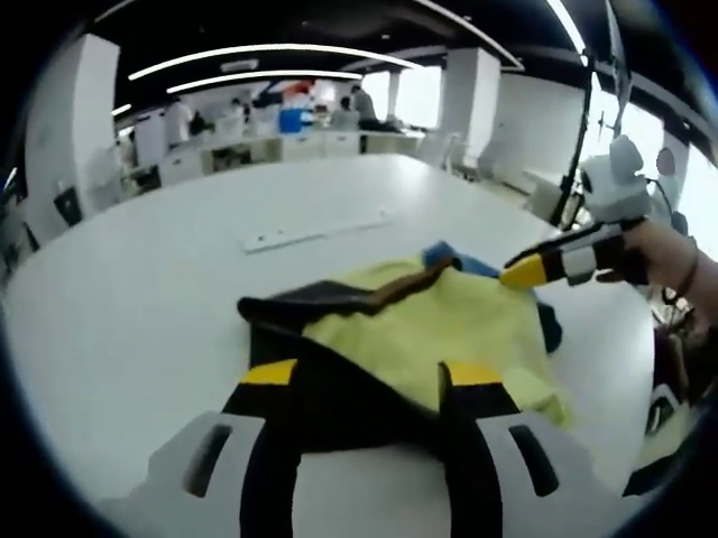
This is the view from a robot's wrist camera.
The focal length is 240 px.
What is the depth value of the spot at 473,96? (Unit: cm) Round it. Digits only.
309
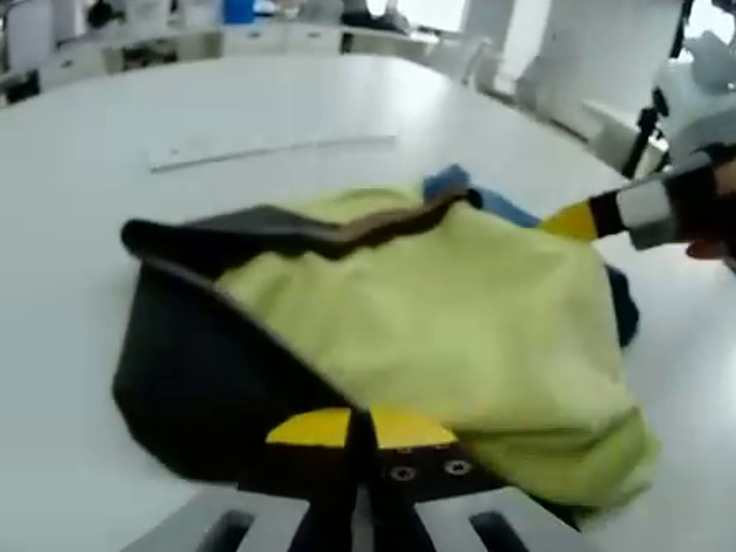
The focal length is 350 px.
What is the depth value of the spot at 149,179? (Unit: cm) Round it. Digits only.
26
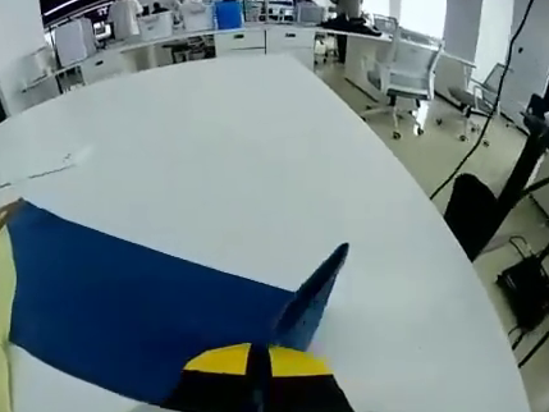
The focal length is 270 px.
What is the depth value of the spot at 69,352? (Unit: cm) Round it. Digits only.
14
